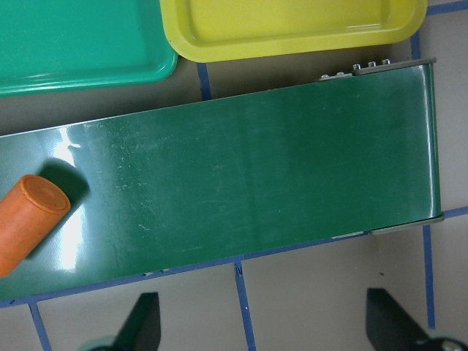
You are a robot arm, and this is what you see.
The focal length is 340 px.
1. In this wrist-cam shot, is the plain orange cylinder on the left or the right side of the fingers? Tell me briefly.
Easy: left.
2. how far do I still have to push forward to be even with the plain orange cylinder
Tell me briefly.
Still 12.2cm.
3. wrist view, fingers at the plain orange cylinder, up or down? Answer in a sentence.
It's up.
